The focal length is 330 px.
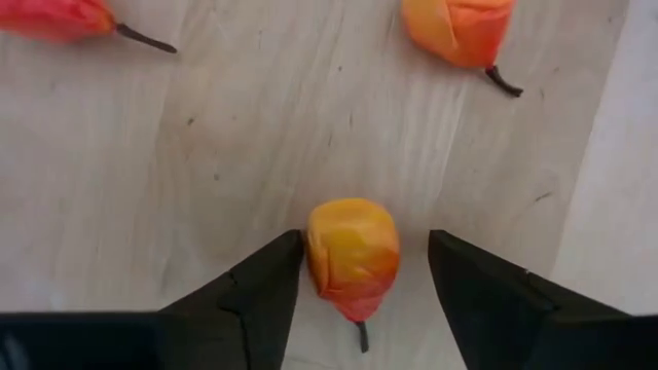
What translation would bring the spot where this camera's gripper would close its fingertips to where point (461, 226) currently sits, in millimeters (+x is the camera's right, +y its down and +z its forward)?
(34, -5, 4)

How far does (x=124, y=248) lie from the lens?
0.103 meters

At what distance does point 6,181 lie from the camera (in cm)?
9.9

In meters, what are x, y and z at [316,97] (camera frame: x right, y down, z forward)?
(-0.004, -0.029, 0.106)

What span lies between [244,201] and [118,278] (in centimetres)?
4.6

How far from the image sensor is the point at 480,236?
11.4 centimetres

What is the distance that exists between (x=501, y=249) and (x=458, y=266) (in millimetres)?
41

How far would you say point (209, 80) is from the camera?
0.336ft

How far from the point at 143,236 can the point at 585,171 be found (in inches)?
5.95

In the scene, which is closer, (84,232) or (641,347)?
(641,347)

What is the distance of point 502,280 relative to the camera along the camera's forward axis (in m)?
0.069

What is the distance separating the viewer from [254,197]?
0.106 m

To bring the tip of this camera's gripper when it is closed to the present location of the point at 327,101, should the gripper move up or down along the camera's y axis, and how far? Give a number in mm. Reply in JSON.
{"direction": "up", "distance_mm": 46}

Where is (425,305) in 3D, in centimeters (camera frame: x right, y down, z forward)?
(3.3, 4.1, 11.4)

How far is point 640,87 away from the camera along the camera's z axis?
116 mm

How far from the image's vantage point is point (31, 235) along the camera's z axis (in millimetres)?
100

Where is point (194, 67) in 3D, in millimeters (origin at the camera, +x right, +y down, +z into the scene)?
(-42, -37, 102)

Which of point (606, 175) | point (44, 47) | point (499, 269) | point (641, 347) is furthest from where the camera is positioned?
point (606, 175)

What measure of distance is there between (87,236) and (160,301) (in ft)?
0.098

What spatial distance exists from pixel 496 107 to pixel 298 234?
79 millimetres

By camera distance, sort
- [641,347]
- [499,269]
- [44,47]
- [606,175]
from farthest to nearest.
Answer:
[606,175], [44,47], [499,269], [641,347]

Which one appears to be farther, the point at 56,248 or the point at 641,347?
the point at 56,248

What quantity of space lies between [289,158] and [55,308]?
8.6cm

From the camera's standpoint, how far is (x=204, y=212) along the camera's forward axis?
105mm

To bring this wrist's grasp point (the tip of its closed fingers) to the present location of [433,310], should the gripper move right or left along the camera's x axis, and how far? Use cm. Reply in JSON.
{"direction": "right", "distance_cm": 2.5}

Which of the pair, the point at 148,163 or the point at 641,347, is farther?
the point at 148,163

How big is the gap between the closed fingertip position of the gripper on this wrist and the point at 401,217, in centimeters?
1.6
